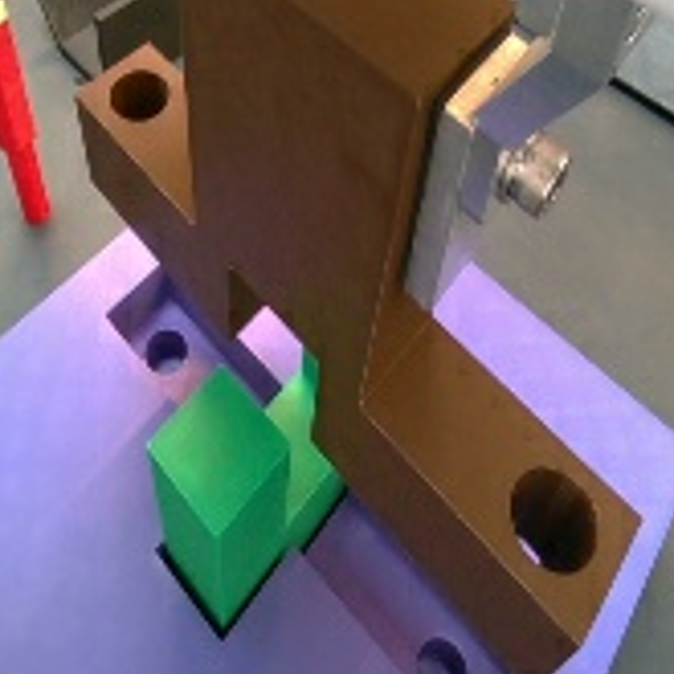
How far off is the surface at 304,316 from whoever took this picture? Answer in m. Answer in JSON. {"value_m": 0.163}
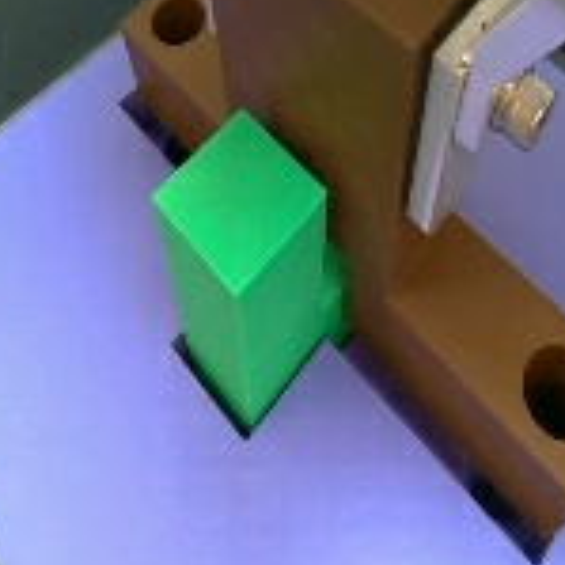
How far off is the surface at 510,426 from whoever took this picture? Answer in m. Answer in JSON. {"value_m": 0.145}
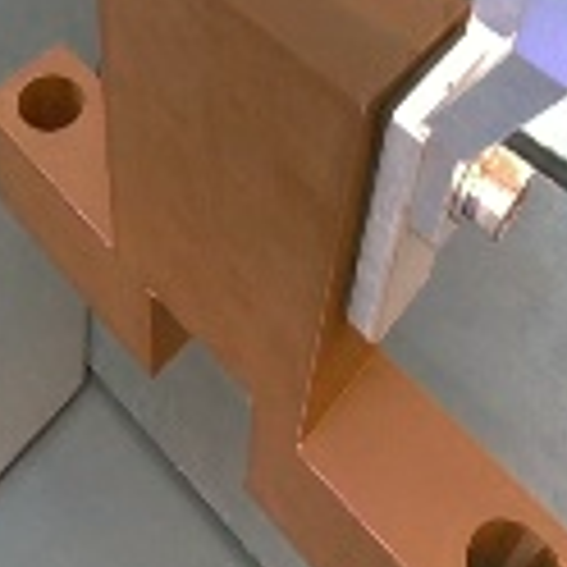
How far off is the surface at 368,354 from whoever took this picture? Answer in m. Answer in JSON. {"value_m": 0.180}
